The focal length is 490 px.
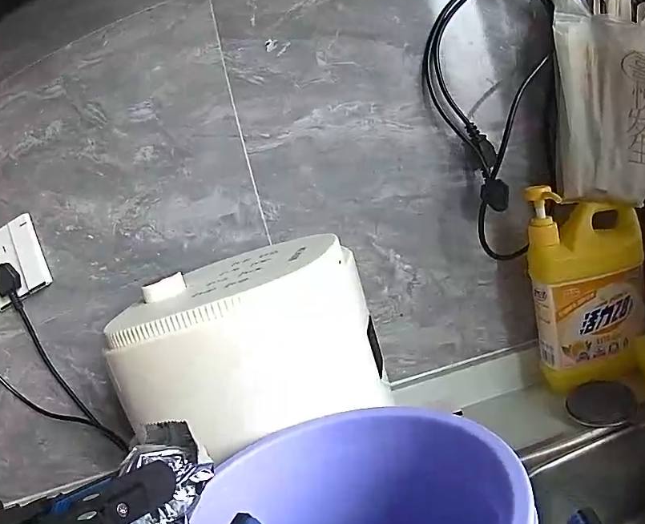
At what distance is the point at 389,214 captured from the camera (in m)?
0.541

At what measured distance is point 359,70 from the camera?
0.513 m

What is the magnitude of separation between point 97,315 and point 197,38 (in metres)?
0.325

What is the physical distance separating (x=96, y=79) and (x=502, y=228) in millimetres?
497

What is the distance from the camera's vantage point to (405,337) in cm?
56.4

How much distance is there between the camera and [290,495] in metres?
0.295

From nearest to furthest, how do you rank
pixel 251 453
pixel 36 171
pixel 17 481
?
pixel 251 453 → pixel 36 171 → pixel 17 481

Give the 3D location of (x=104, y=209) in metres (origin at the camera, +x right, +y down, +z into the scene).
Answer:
(-0.245, -0.070, 0.518)

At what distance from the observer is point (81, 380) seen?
0.545 meters

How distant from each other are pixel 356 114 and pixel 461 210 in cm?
15.9

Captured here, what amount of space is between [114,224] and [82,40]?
0.744 ft

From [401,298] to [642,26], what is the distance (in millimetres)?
431

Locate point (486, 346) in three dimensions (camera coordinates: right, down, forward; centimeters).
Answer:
(20.0, 10.0, 57.2)

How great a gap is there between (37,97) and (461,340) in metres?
0.592

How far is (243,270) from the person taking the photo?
15.60 inches

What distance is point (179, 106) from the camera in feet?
1.664

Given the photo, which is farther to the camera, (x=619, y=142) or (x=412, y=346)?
(x=412, y=346)

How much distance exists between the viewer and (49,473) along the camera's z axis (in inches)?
22.04

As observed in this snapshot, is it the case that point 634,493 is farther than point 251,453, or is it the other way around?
point 634,493

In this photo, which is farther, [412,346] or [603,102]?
[412,346]

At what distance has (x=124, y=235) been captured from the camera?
0.525 meters

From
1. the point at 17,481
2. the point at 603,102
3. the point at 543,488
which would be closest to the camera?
the point at 543,488

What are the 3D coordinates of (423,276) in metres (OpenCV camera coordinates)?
(0.114, 0.015, 0.554)
